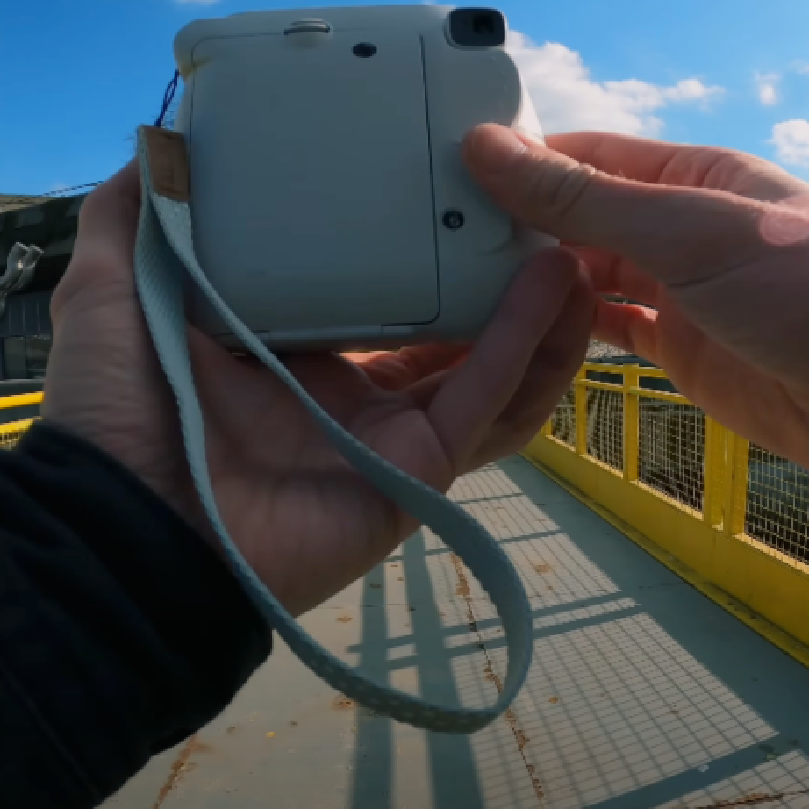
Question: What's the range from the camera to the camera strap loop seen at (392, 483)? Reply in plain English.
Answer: I'd say 27.2 centimeters.

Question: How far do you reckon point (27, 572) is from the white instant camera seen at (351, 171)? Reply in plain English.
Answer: 14.9 centimeters or so.

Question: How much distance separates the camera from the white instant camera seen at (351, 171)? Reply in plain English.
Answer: Looks like 30.0 centimeters.

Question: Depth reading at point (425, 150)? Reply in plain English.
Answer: About 30.4 centimeters.

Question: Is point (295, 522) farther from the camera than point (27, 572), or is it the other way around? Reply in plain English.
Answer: Point (295, 522) is farther.

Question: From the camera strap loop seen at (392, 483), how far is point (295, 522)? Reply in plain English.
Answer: About 3.4 centimeters apart.

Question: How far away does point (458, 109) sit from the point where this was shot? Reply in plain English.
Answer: Maybe 30.8 centimeters.

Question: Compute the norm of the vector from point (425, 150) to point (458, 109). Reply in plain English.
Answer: approx 1.8 centimeters

